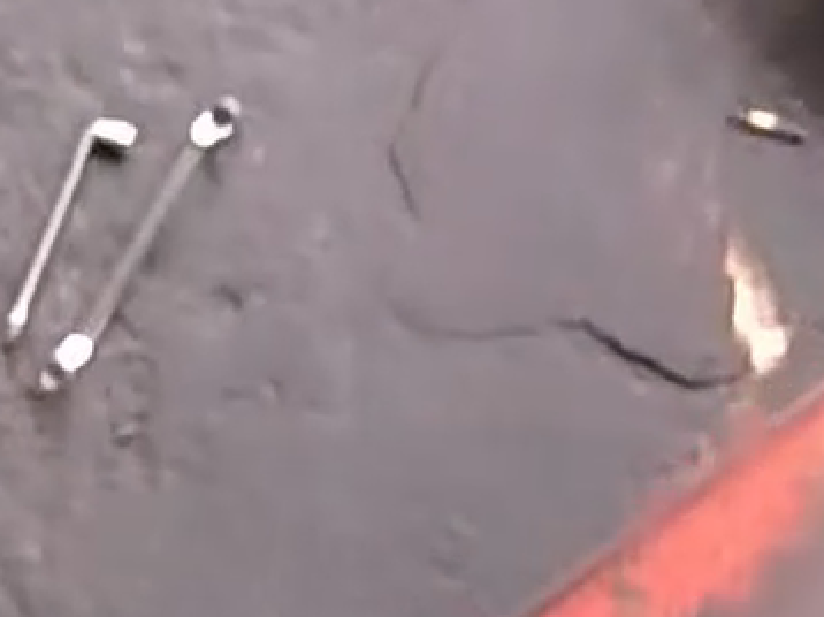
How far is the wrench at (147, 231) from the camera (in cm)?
131.3
